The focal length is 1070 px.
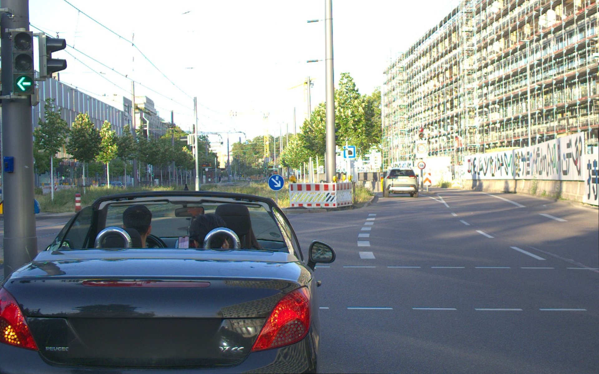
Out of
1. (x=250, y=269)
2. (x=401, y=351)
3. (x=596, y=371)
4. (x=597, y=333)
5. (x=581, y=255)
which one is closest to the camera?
(x=250, y=269)

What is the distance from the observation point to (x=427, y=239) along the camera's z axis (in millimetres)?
23782

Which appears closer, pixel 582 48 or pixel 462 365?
pixel 462 365

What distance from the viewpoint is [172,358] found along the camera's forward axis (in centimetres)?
486

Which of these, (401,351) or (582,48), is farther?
(582,48)

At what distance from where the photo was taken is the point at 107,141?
6751cm

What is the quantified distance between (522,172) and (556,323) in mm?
63717

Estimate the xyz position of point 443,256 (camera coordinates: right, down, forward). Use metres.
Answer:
(2.64, 1.32, 19.35)

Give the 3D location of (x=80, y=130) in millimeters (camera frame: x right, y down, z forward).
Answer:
(-11739, -2826, 57693)

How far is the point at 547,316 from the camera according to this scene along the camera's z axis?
1133 centimetres

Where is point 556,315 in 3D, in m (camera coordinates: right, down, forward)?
(2.75, 1.40, 11.38)

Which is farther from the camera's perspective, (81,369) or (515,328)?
(515,328)

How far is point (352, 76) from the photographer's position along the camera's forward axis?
47379 millimetres

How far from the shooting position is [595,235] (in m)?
25.9

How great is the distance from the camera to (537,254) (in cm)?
1982

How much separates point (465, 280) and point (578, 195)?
115 ft

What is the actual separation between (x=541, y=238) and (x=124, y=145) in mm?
55690

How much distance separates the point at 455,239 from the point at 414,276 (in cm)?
833

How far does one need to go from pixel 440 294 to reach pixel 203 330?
8.76 m

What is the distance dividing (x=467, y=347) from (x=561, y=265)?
8954 millimetres

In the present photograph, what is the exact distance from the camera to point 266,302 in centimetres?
496

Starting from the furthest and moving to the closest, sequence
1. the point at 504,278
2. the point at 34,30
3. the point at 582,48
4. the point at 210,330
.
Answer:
the point at 582,48, the point at 504,278, the point at 34,30, the point at 210,330

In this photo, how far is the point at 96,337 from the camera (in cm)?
493
